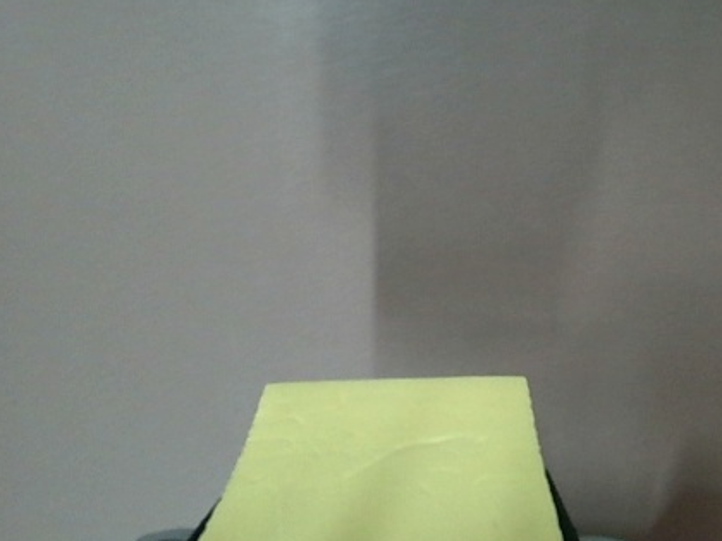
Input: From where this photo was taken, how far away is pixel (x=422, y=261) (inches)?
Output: 9.5
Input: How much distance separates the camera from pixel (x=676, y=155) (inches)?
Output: 8.8
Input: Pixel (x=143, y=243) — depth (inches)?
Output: 9.9
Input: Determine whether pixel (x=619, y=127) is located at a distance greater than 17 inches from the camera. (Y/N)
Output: N
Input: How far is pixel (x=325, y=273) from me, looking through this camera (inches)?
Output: 9.7
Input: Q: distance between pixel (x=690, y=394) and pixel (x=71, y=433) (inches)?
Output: 9.3
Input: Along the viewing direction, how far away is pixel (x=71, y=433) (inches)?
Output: 10.6
